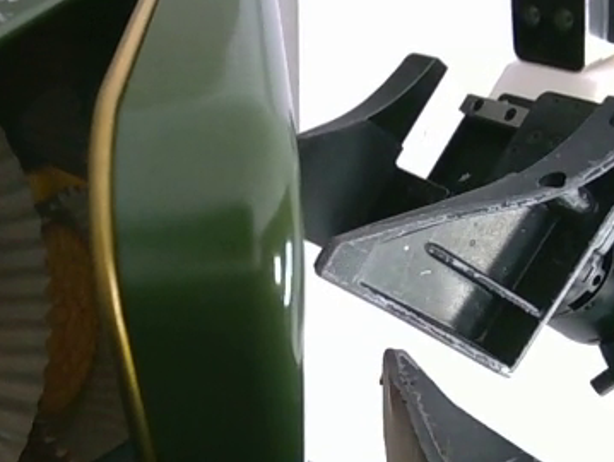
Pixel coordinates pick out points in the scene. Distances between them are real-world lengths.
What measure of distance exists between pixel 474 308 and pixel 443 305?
1.4 cm

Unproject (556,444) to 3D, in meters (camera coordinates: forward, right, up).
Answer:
(0.721, 0.277, -0.237)

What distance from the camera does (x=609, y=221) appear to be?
0.738ft

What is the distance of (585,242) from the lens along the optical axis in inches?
8.92

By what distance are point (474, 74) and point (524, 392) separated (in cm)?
34.0

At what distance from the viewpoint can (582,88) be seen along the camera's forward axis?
11.14 inches

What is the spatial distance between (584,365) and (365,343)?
230 millimetres

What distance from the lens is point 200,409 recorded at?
6.0cm

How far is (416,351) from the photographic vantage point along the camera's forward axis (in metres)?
0.703

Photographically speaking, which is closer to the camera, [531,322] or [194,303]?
[194,303]

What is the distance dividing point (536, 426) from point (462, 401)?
0.087 meters

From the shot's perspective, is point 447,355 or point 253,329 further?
point 447,355

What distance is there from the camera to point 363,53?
61.1 cm

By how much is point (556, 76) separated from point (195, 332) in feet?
0.896

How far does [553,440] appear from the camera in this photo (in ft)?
2.361

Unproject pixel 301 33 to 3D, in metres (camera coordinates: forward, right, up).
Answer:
(0.612, -0.006, 0.176)

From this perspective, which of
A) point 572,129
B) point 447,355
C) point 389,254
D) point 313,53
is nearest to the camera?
point 389,254

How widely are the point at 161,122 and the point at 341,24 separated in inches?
22.53

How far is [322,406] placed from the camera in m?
0.747

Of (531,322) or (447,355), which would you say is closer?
(531,322)

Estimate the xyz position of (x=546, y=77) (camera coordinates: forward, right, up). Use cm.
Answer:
(29.6, 10.5, 6.7)

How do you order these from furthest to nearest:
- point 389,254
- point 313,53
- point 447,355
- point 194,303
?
point 447,355 → point 313,53 → point 389,254 → point 194,303

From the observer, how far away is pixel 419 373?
12.3 cm
